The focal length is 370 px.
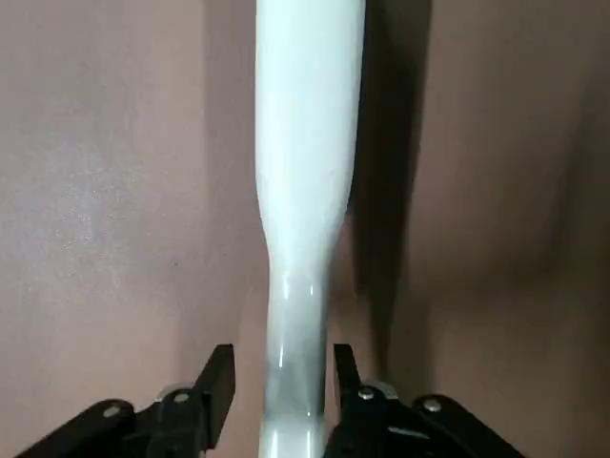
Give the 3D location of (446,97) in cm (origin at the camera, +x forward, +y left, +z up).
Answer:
(18.0, -6.9, 6.5)

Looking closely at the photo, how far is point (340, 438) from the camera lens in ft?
0.266

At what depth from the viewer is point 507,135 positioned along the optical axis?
181mm

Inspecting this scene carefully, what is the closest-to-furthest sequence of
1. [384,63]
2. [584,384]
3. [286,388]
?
[286,388] < [384,63] < [584,384]

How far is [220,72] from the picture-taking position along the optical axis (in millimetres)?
183

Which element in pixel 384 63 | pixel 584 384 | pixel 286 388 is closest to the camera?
pixel 286 388

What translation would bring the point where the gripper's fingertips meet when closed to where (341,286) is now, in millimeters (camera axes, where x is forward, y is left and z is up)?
(42, -27, 25)

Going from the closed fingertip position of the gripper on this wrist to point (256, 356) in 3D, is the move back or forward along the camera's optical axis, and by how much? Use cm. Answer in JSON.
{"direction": "forward", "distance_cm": 5.1}

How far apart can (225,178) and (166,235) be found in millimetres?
45

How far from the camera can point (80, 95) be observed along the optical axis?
189 millimetres

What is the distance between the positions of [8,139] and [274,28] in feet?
0.532

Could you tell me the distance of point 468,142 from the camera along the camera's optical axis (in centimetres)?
18.3

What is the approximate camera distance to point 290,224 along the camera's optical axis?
5.34 inches

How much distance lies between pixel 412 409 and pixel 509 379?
0.432 ft

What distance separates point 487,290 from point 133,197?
0.194m

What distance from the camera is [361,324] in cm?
20.1

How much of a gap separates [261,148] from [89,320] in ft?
0.494

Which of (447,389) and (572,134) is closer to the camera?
(572,134)

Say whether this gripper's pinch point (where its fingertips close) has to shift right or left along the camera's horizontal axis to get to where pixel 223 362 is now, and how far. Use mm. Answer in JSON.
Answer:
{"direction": "left", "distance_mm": 22}

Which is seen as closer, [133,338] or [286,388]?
[286,388]

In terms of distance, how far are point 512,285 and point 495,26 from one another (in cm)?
12.9

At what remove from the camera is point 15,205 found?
0.200m

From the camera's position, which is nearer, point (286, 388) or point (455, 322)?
point (286, 388)

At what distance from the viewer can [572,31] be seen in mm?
172

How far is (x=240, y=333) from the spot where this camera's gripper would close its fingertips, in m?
0.056

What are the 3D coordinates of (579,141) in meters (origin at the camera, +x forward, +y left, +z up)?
(0.180, -0.135, 0.044)

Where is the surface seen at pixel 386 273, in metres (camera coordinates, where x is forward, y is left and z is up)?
(0.195, -0.042, -0.023)
